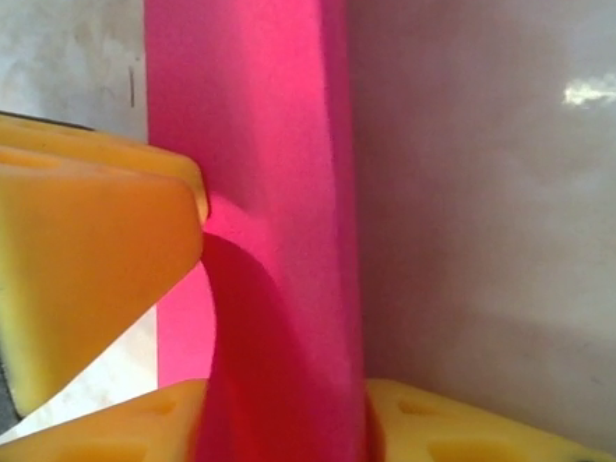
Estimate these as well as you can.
Question: How far off is the surface at 412,143 from whoever took this picture in centimeters?
Answer: 8.4

Question: camera to the surface at 465,80 distance pls
Measure in centimeters.
Answer: 7.6

Question: Let me know the depth of the surface at 576,122. Measure in centimeters.
Answer: 6.9

